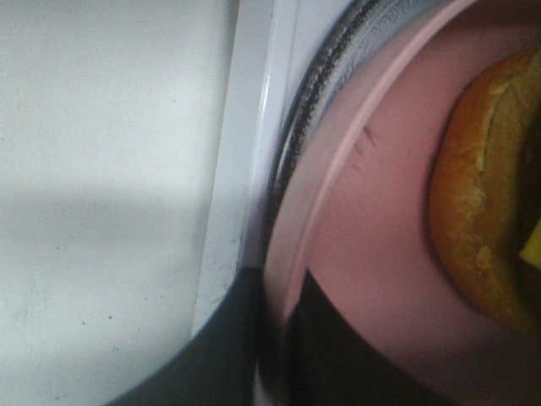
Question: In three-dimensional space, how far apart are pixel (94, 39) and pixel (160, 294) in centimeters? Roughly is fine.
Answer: About 10 cm.

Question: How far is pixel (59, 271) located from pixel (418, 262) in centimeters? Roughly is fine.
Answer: It's about 13 cm.

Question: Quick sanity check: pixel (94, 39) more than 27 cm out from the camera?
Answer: no

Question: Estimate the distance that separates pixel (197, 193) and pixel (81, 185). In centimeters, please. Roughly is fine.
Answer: Straight line: 4 cm.

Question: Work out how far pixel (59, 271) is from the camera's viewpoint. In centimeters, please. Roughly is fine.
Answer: Pixel (59, 271) sits about 15 cm away.

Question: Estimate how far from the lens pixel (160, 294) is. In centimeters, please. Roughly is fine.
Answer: The depth is 17 cm.

